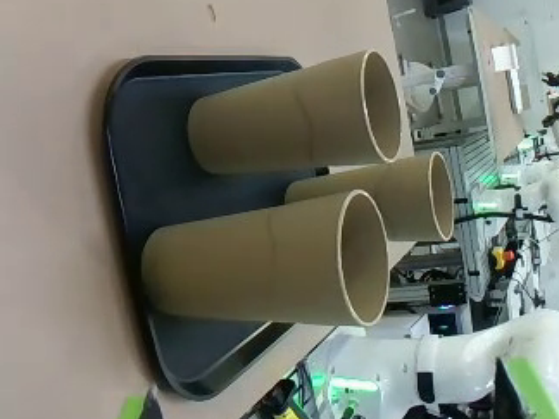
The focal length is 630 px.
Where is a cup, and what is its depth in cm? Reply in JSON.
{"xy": [301, 261], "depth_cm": 36.3}
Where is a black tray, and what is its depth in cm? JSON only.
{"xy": [159, 183], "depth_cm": 45.7}
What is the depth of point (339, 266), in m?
0.353
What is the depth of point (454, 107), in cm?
316.9
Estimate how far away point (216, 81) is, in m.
0.544
